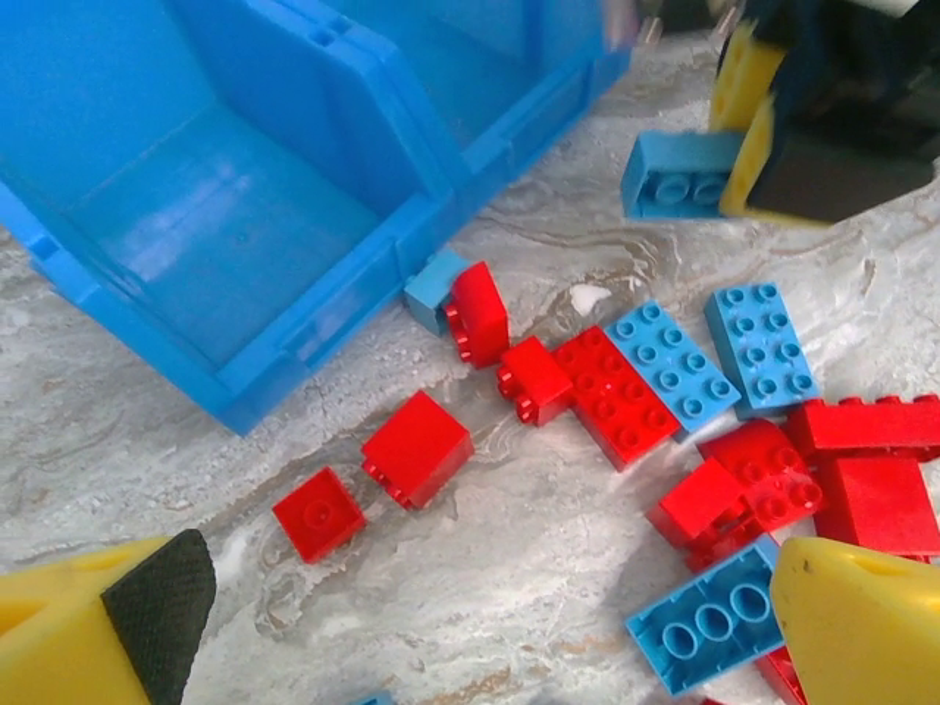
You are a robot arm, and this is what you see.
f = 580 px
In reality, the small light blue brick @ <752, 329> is 36 mm wide.
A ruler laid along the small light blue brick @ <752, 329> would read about 64 mm.
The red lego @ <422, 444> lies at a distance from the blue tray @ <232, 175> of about 233 mm.
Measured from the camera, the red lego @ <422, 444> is 252 mm away.
